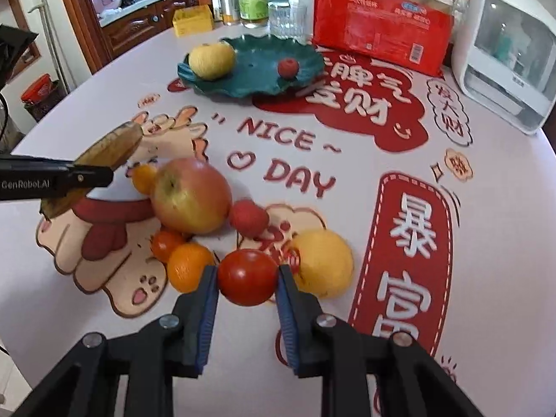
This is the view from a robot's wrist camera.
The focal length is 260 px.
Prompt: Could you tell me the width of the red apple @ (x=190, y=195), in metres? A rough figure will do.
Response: 0.07 metres

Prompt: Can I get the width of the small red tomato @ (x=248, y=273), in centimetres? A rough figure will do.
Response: 3 centimetres

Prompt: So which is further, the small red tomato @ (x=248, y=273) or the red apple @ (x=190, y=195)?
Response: the red apple

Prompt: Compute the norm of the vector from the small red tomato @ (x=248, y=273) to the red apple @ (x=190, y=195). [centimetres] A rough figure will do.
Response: 10 centimetres

